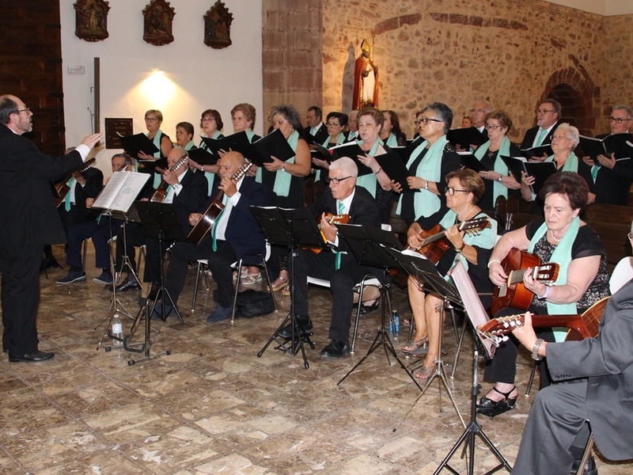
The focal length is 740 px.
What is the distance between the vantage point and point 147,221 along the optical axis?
6.00 m

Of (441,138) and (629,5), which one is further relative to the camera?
(629,5)

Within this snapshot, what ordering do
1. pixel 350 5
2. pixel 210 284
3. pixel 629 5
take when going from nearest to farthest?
1. pixel 210 284
2. pixel 350 5
3. pixel 629 5

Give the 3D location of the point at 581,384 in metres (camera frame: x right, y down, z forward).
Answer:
(1.19, 0.66, 3.24)

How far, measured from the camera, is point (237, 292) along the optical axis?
6.58 m

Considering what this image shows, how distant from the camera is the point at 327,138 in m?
10.3

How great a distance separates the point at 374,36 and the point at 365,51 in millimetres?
470

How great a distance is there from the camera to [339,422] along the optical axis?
14.4 feet

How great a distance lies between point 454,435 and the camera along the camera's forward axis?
419 cm

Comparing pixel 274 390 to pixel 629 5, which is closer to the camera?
pixel 274 390

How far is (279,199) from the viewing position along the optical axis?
25.7ft

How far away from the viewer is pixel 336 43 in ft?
40.5

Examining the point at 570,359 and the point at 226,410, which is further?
the point at 226,410

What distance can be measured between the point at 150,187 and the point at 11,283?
2.93m

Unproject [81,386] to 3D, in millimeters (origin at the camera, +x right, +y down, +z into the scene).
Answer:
(-1582, 1007, 5013)

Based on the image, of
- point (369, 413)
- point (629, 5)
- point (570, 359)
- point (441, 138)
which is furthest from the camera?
point (629, 5)

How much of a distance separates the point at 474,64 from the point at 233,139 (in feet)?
31.6

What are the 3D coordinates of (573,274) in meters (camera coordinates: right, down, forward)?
(1.38, 0.20, 3.89)

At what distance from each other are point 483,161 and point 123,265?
373cm

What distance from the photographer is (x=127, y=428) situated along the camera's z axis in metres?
4.34

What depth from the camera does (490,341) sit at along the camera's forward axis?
3287mm

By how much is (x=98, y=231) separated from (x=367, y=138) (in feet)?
10.3

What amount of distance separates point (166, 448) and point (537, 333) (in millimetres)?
2245
